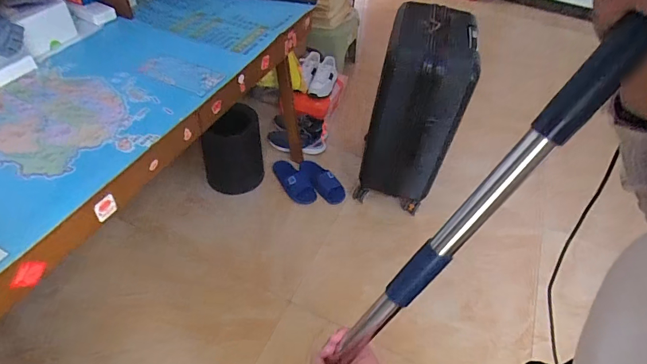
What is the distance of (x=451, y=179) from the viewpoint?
1.78 meters

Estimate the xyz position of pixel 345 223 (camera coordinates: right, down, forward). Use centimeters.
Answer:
(9.5, 17.6, 166.2)

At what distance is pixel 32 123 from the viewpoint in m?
0.74

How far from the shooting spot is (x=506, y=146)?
6.402 ft

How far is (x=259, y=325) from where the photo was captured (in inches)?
49.83

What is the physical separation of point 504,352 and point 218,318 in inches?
39.32

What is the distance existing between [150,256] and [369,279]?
800 millimetres

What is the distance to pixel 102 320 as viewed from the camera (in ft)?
4.05

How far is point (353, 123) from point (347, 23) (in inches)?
22.79

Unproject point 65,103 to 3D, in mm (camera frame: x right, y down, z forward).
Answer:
(-526, -161, 792)

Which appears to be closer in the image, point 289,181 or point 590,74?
point 590,74

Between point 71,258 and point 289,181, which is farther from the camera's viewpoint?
point 289,181

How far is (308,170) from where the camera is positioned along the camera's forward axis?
5.776 ft

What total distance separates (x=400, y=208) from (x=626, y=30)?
4.867 feet

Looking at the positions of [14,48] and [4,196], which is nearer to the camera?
[4,196]

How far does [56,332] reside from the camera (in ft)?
3.96

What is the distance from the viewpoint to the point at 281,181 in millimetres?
1740

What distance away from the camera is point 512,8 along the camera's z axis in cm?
241.3

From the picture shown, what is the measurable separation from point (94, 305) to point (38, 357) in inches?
7.80

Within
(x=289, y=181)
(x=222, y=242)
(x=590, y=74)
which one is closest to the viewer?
(x=590, y=74)

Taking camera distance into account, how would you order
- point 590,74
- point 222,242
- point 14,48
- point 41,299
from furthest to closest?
point 222,242, point 41,299, point 14,48, point 590,74

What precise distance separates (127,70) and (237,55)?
256 mm

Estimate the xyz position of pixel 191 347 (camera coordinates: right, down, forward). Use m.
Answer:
(-0.402, 0.506, 1.186)
